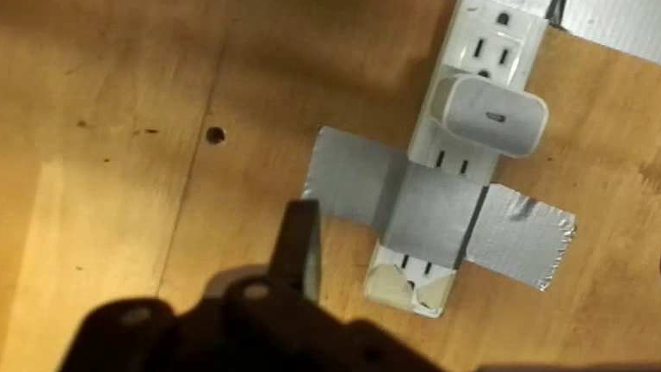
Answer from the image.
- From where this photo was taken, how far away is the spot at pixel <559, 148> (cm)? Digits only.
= 33.3
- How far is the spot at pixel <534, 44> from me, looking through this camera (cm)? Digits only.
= 30.8
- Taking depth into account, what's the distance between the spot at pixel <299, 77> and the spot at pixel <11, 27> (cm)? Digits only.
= 15.5
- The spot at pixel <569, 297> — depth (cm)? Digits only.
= 35.1
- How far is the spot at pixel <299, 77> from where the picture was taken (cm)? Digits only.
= 34.4
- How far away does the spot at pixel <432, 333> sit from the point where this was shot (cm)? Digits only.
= 36.6
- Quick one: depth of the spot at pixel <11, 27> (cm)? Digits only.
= 35.7
